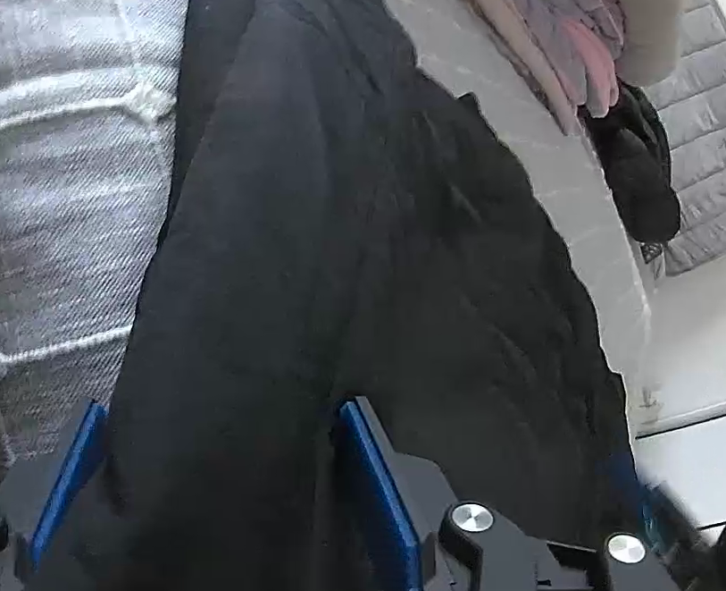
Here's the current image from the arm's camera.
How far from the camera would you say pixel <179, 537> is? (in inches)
3.5
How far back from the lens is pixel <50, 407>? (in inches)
5.5
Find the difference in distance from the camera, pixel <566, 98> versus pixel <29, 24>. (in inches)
30.5
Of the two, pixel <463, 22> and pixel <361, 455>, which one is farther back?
pixel <463, 22>
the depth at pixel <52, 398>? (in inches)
5.5
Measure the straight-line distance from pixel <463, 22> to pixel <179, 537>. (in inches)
27.4
